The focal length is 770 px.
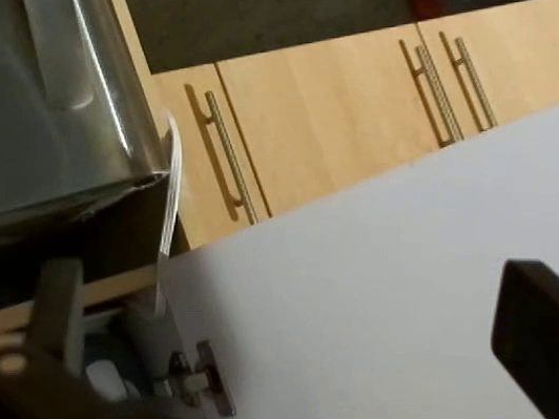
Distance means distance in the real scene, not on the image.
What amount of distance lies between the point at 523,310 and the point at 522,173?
24.8cm

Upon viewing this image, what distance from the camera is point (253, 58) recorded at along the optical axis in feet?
3.461

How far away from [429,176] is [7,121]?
0.271m

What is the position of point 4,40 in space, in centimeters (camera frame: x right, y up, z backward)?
(-18.8, 11.7, -50.6)

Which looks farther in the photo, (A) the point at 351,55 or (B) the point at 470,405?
(A) the point at 351,55

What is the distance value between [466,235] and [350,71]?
73.0 centimetres

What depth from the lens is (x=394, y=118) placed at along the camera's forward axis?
3.743 feet

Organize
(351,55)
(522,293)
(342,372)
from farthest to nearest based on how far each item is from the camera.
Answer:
(351,55) > (342,372) > (522,293)

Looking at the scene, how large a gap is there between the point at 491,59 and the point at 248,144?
43.6cm

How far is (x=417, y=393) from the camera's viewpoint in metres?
0.471

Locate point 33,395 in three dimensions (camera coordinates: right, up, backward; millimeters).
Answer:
(-34, -26, -103)

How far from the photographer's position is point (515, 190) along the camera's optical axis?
0.399 m

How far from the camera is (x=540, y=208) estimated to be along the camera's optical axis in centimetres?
39.1

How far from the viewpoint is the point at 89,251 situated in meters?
0.690

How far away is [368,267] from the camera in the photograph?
47.9 cm

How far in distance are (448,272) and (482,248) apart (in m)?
0.027

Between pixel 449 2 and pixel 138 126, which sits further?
pixel 449 2

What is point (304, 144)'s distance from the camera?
1.063 m

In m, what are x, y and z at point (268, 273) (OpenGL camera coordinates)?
(-0.009, -0.045, -0.550)

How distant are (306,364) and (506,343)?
383 millimetres

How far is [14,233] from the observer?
0.570 m

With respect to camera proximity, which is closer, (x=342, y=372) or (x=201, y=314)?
(x=342, y=372)

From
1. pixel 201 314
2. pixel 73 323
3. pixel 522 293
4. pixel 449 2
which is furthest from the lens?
pixel 449 2
